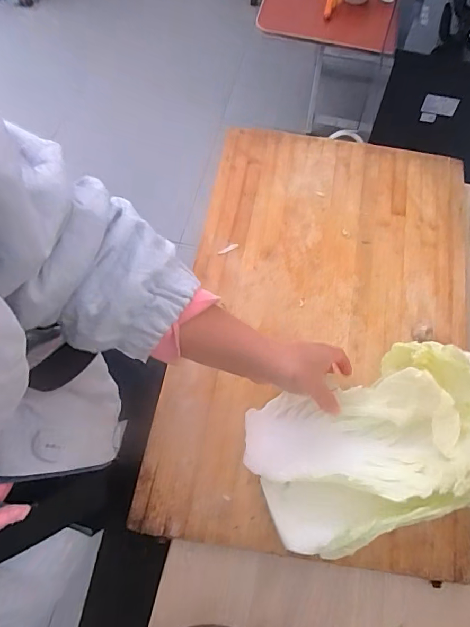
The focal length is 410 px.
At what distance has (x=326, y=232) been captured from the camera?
1.842 feet

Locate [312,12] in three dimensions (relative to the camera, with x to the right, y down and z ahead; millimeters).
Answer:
(228, -871, 1166)

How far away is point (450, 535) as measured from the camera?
16.20 inches

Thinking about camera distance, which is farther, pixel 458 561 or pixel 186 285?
pixel 458 561

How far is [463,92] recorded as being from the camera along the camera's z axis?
2.501 feet

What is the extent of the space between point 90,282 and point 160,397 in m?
0.227

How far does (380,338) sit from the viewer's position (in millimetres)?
497

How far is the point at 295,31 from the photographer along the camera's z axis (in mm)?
1186

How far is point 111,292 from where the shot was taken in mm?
307

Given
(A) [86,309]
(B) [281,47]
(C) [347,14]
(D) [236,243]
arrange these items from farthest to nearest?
(B) [281,47], (C) [347,14], (D) [236,243], (A) [86,309]

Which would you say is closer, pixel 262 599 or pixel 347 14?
pixel 262 599

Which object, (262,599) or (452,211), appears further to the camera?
(452,211)

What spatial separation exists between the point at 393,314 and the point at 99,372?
35.7 centimetres

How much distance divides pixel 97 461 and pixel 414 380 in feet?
1.073

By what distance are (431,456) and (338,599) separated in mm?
181

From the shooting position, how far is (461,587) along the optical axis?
0.410 meters

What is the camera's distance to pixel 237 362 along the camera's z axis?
368mm

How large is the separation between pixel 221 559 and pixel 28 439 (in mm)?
240

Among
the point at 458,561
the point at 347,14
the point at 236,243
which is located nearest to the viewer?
the point at 458,561

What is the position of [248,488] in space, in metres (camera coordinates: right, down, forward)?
(0.016, 0.189, 0.448)

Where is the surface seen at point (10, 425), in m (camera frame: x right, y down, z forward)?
(-0.177, 0.089, 0.354)

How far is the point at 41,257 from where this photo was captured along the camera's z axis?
251 millimetres

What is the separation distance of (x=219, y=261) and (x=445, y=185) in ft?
1.190
